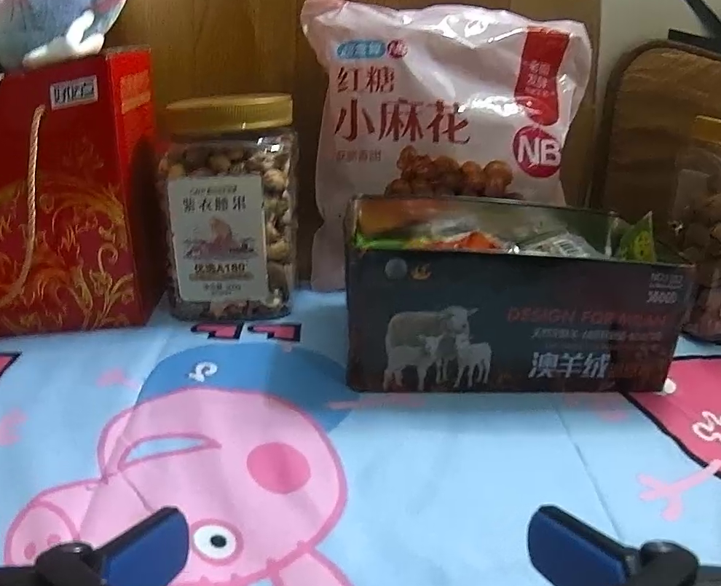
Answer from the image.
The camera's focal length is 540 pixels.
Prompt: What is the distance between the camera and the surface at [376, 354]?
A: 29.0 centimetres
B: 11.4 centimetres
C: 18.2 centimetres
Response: A

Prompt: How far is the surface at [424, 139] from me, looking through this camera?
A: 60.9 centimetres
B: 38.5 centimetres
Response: B

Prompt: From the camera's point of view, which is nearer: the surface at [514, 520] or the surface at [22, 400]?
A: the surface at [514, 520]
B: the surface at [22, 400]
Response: A

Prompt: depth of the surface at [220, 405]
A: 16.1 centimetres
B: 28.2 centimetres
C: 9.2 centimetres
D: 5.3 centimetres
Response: B

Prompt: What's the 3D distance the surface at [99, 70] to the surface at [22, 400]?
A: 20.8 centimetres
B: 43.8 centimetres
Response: A

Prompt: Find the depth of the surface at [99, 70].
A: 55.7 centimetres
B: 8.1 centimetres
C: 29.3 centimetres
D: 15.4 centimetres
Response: C

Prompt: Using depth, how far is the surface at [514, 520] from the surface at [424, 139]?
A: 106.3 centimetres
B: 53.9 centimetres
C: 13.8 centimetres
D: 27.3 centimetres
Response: D

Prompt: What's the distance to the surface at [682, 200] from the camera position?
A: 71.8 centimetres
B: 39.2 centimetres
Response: B

